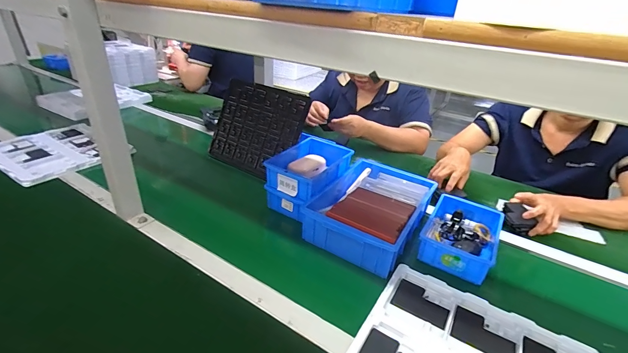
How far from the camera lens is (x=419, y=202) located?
66.9 centimetres

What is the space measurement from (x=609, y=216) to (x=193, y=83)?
1.709 metres

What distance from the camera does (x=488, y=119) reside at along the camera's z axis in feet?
3.428

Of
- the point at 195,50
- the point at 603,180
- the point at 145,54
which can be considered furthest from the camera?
the point at 145,54

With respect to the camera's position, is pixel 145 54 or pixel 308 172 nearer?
pixel 308 172

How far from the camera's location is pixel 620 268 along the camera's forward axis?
2.267 feet

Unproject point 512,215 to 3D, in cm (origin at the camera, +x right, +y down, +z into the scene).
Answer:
(47.3, 9.4, 75.9)

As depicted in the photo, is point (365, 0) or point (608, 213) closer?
point (365, 0)

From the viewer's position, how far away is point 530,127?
99.5 centimetres

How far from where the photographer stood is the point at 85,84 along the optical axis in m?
0.552

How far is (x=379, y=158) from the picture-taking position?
1083mm

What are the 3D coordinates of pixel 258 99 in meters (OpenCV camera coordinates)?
(-0.162, -0.224, 0.922)

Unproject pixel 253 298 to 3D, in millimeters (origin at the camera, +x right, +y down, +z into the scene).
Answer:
(-101, 205, 534)

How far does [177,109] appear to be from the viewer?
1.444m

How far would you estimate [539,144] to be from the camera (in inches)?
39.10

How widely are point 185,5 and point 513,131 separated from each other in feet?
3.338

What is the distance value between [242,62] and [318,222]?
1065 mm

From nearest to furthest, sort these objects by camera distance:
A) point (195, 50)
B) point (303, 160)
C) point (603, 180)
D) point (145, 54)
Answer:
point (303, 160)
point (603, 180)
point (195, 50)
point (145, 54)

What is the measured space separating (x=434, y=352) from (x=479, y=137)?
78.8 cm

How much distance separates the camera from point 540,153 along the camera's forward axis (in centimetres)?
99.2

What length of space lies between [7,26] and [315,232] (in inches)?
96.45

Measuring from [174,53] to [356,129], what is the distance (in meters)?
1.461

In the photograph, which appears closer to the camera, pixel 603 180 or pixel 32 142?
pixel 603 180
